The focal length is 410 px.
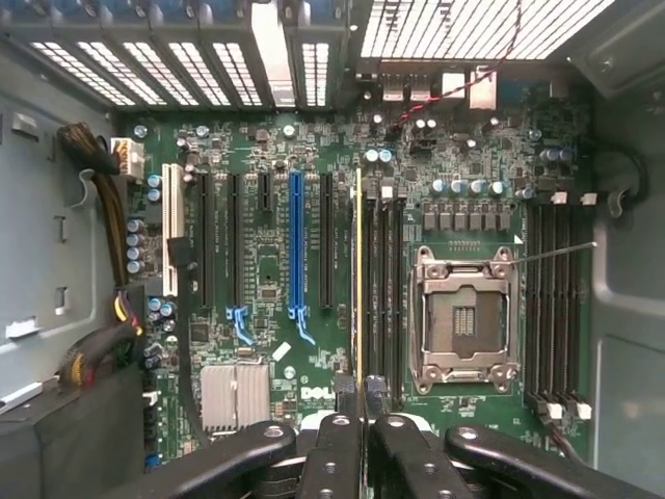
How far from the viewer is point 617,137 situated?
0.264 metres

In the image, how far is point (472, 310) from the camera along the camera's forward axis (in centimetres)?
28.3

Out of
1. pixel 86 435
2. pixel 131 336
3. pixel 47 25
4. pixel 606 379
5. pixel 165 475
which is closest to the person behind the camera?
pixel 165 475

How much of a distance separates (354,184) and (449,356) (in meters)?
0.133

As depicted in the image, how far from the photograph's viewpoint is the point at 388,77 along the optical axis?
264 mm

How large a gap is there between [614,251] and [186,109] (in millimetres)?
303

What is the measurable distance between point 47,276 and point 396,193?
209 millimetres

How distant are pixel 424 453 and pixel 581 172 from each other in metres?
0.270

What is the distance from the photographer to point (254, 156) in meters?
0.279

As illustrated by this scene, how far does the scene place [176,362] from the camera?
0.280m

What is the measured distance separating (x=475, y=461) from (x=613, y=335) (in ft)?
0.763

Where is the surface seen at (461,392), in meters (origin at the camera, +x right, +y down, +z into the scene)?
(0.092, 0.097, 0.287)

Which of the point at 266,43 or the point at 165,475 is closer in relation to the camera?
the point at 165,475

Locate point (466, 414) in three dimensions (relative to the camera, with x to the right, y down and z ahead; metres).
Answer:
(0.095, 0.113, 0.287)

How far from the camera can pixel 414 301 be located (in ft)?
0.911

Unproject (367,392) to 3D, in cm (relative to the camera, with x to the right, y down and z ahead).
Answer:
(1.2, 4.8, 14.1)

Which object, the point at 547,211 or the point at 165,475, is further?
the point at 547,211

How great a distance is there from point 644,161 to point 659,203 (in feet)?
0.090

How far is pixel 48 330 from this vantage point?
0.682 feet

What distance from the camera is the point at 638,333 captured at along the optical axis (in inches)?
9.78

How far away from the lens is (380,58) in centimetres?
24.4

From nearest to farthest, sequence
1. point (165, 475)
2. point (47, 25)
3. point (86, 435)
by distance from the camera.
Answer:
point (165, 475) < point (47, 25) < point (86, 435)

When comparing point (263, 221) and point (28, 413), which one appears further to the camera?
point (263, 221)
